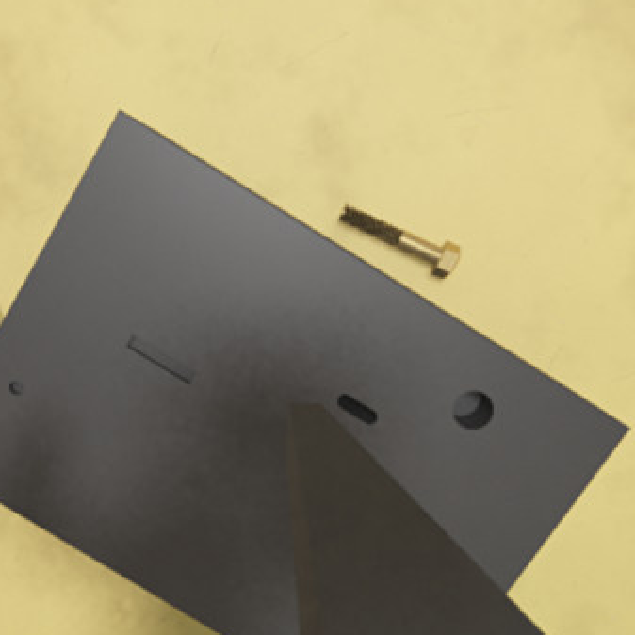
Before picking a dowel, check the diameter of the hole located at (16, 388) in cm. 0.5 centimeters
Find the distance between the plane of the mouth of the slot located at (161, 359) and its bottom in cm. 0.3 centimeters
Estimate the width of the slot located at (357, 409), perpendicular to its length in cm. 0.5 centimeters
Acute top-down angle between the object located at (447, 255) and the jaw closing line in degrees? 24 deg
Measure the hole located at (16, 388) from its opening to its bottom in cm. 0.3 centimeters
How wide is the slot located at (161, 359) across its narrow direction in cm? 0.5 centimeters
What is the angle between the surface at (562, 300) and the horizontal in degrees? 0 deg
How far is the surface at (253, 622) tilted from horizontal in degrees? 0 deg
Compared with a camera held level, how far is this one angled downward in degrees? 82 deg
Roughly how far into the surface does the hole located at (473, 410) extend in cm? 1.8 centimeters
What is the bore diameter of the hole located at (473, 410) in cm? 1.3 centimeters
